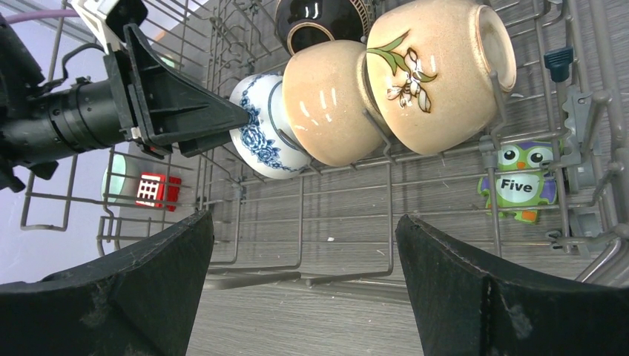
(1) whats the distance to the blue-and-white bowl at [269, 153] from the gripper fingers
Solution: Measured at the fingertips, my distance to the blue-and-white bowl is 17.3 centimetres.
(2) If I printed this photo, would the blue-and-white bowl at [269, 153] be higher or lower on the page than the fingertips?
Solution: In the photo, the blue-and-white bowl at [269, 153] appears higher than the fingertips.
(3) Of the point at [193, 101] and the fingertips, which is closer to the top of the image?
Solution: The point at [193, 101] is closer to the top edge than the fingertips.
